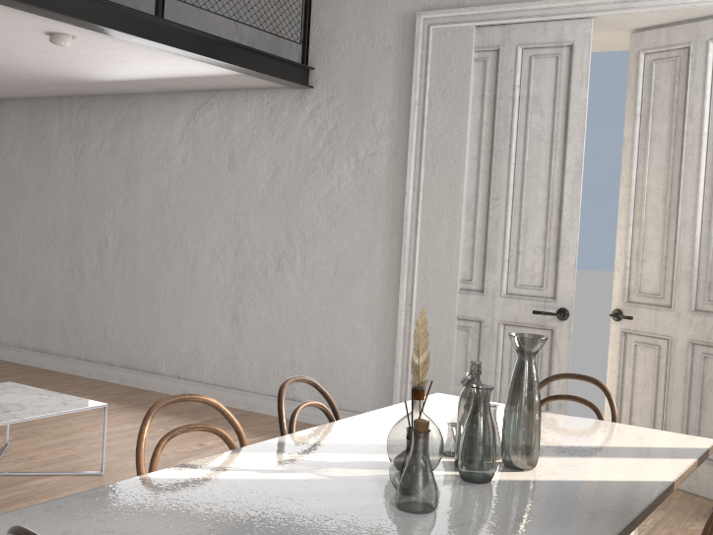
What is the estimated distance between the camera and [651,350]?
5.42 m

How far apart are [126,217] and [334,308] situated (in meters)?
2.25

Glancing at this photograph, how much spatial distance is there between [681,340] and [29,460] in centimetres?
389

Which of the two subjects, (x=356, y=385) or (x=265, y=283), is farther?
(x=265, y=283)

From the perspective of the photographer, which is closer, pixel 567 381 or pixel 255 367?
pixel 567 381

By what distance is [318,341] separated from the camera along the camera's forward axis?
252 inches

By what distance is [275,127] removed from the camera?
6.59 m

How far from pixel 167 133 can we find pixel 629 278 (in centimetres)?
386

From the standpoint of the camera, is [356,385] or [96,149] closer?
[356,385]

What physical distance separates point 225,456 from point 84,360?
18.6 feet

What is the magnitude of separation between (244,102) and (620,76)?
134ft

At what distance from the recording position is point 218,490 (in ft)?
7.05

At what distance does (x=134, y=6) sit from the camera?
7.39m

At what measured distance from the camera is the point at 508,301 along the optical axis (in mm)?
5614

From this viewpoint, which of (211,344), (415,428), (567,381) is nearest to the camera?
(415,428)

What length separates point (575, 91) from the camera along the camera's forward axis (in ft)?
17.6

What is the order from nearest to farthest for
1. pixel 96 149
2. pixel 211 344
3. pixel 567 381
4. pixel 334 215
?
1. pixel 567 381
2. pixel 334 215
3. pixel 211 344
4. pixel 96 149

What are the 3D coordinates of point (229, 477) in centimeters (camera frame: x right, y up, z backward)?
(-33, -54, -226)

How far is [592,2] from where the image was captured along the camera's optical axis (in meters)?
5.26

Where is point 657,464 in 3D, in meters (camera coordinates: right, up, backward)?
(0.91, -0.60, -2.65)

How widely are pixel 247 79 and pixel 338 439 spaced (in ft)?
13.3

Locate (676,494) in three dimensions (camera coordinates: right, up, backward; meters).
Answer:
(1.87, -1.33, -5.12)

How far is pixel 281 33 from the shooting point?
6557 mm
